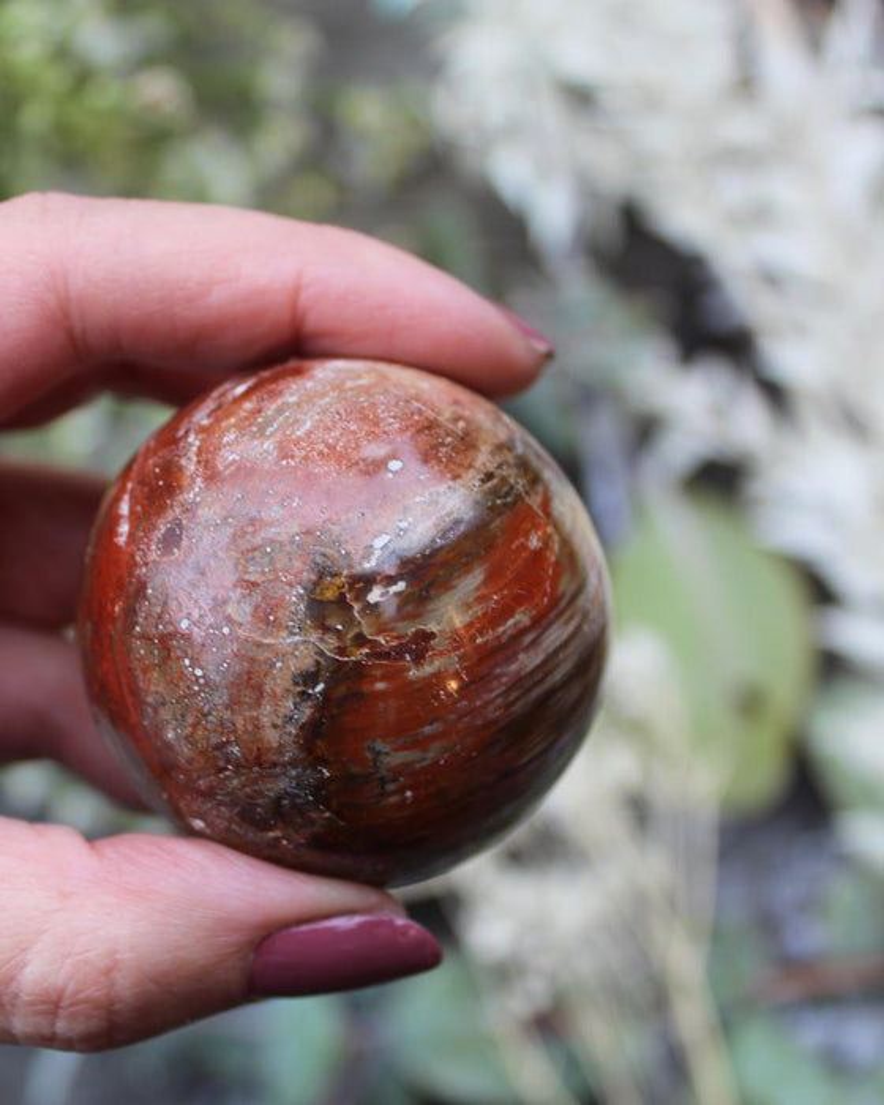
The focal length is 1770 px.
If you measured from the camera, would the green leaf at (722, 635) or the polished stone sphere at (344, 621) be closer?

polished stone sphere

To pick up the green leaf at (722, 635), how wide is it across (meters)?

0.036

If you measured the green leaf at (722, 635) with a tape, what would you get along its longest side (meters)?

0.060

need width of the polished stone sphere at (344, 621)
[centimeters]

4.9

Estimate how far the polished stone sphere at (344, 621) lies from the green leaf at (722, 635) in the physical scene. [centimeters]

18.3

